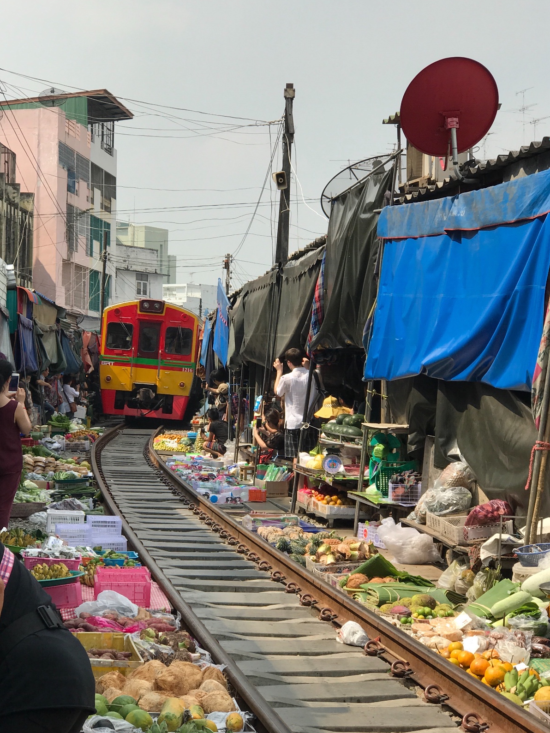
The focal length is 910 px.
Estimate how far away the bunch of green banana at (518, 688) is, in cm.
550.4
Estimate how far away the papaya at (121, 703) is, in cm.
473.0
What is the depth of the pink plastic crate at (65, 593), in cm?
667.2
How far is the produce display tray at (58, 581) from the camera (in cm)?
658.2
